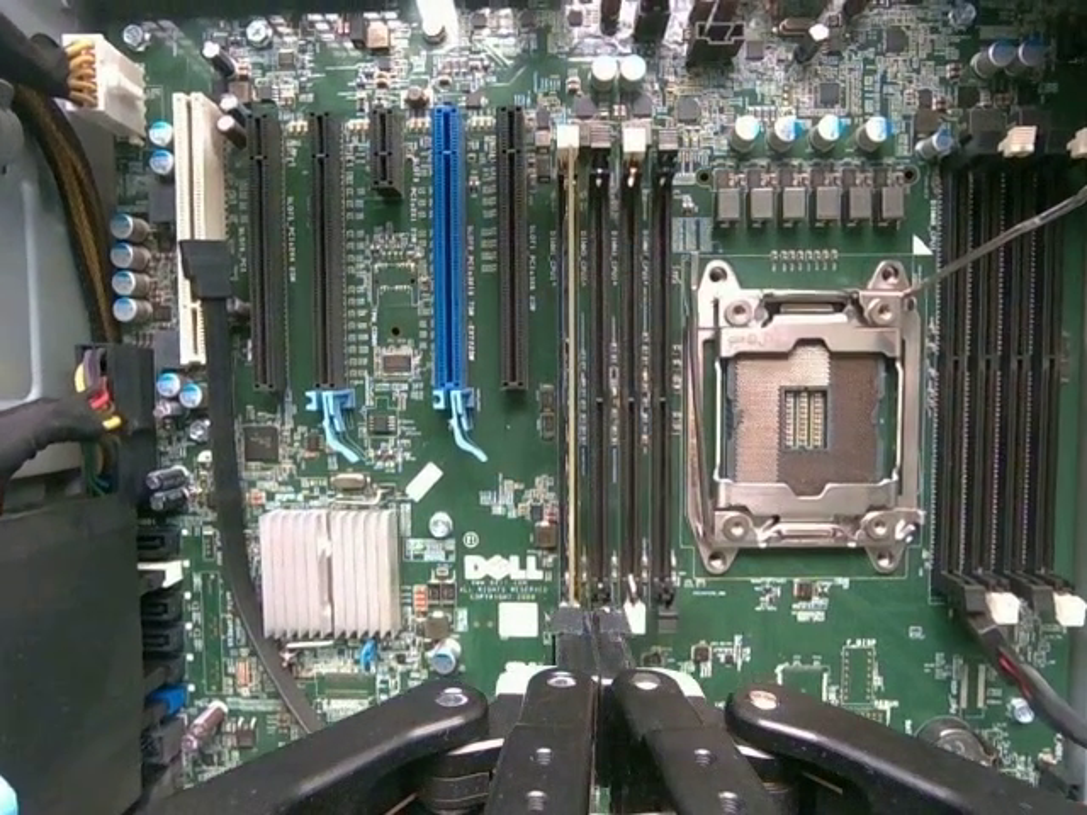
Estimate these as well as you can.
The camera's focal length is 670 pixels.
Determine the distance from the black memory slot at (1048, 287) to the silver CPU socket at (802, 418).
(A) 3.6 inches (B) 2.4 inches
A
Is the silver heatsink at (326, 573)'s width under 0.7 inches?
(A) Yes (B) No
B
